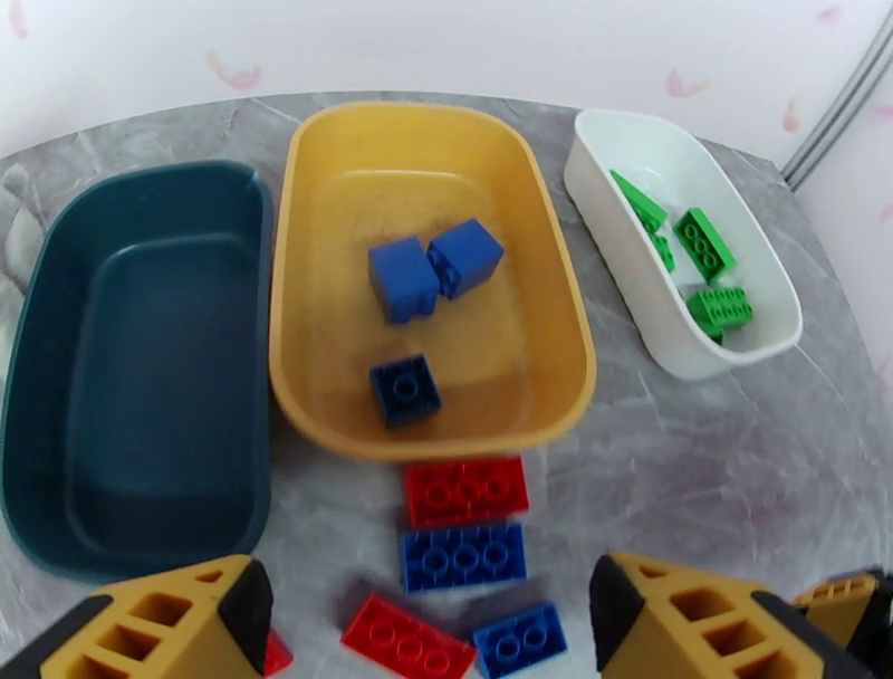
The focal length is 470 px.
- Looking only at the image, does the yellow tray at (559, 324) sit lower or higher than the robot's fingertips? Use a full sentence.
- In the image, the yellow tray at (559, 324) appears higher than the robot's fingertips.
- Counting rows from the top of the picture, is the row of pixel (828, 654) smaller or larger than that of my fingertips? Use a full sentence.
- The row number is larger for pixel (828, 654).
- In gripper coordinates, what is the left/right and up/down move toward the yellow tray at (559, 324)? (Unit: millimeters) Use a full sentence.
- To center the yellow tray at (559, 324) on the tool axis, the gripper moves 71 millimeters right and 24 millimeters down.
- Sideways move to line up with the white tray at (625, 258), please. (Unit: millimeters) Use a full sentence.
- The side-to-side move that centers the gripper on the white tray at (625, 258) is 138 millimeters right.
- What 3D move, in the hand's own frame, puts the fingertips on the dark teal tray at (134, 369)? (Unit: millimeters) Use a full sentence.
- Using the gripper's own axes, the move from the fingertips to the dark teal tray at (134, 369) is 191 millimeters left, 42 millimeters down and 161 millimeters forward.
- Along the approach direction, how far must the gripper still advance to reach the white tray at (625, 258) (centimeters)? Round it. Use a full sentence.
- Only counting the approach direction, the white tray at (625, 258) is forward of the fingertip plane by 25 centimeters.
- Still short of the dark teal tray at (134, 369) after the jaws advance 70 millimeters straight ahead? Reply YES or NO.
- YES
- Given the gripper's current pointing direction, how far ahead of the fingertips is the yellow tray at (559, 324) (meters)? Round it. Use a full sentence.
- The forward distance from the fingertips along the approach axis to the yellow tray at (559, 324) is 0.18 meters.
